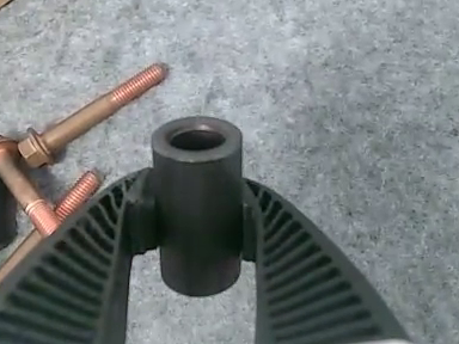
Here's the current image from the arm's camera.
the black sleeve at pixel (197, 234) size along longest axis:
42 mm
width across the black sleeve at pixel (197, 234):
19 mm
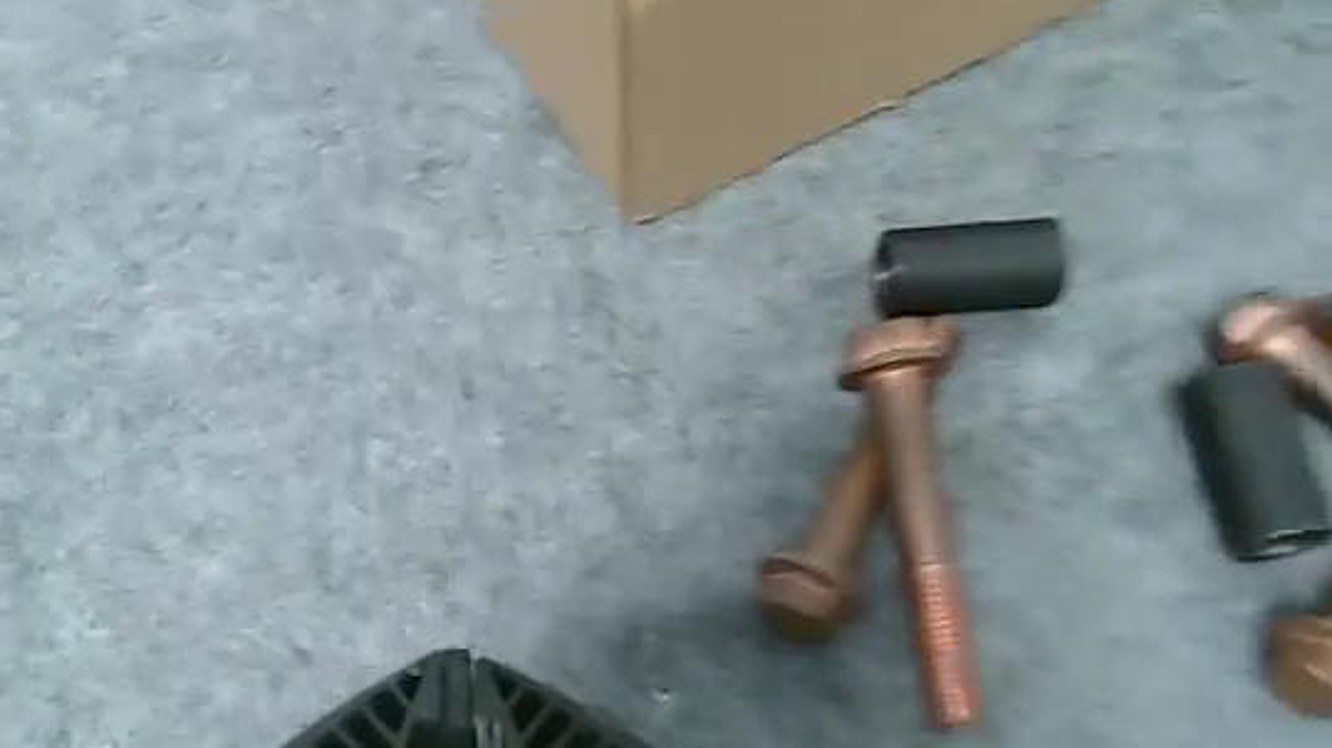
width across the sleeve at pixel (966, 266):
18 mm
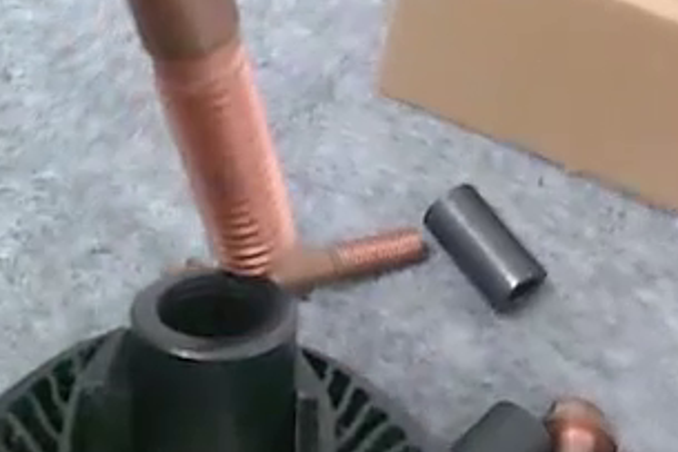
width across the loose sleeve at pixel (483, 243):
18 mm
